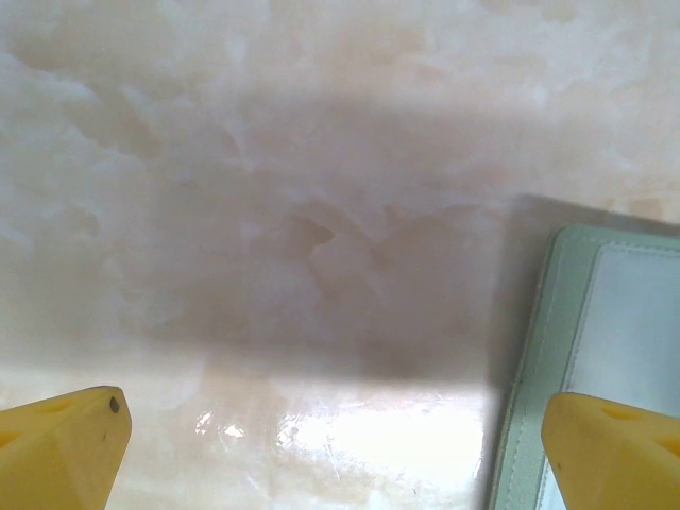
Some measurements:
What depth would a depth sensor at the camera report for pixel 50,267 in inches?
4.9 inches
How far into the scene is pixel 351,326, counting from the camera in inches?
4.9 inches
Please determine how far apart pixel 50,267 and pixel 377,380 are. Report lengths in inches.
4.1 inches
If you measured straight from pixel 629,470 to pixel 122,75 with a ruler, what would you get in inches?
5.9 inches
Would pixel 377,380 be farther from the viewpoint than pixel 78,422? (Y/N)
Y
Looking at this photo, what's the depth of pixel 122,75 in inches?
4.7 inches
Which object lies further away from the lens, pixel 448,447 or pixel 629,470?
pixel 448,447
